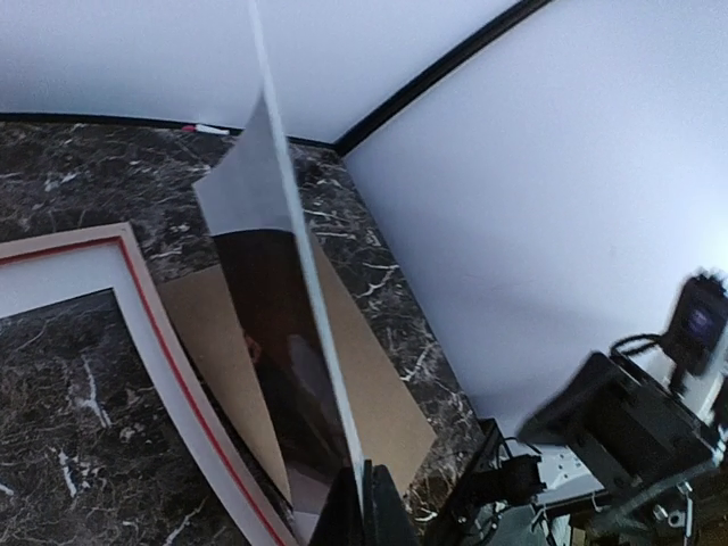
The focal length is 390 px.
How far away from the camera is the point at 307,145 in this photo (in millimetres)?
787

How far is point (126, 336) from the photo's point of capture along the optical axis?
33.6 centimetres

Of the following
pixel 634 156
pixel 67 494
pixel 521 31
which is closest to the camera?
pixel 67 494

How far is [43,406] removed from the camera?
24.4cm

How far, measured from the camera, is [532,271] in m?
0.724

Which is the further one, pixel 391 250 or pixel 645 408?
pixel 391 250

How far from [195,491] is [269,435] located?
111mm

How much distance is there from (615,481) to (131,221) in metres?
0.502

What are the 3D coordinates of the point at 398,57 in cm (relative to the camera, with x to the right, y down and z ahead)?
(8.5, -41.8, 67.0)

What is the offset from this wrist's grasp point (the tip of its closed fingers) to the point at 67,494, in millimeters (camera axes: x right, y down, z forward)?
(-237, 126, 132)

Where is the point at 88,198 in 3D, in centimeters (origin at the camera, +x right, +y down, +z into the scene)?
(-29.7, -8.5, 36.1)

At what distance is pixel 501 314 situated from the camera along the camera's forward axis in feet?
2.527

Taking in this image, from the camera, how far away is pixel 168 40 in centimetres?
38.5

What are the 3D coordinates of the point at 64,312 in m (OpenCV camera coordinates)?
(-0.272, 0.035, 0.295)

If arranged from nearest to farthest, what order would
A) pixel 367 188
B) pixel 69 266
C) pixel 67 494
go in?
pixel 67 494 < pixel 69 266 < pixel 367 188

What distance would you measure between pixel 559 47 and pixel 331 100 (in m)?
0.477

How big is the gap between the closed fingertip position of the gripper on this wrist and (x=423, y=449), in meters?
0.550

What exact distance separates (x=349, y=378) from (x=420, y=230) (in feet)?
1.365

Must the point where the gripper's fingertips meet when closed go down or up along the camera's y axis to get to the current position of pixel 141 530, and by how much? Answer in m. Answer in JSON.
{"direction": "down", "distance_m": 0.168}

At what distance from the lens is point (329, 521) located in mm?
65

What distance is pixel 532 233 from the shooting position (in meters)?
0.715

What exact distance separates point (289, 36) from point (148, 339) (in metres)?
0.448

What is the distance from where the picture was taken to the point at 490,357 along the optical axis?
791 mm

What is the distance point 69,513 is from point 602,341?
84.8cm

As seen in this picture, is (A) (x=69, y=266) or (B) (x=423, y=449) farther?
(B) (x=423, y=449)

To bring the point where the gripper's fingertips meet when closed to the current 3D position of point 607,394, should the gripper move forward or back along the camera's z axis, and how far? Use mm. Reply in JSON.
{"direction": "forward", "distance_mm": 100}

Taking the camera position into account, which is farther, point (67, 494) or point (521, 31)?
point (521, 31)
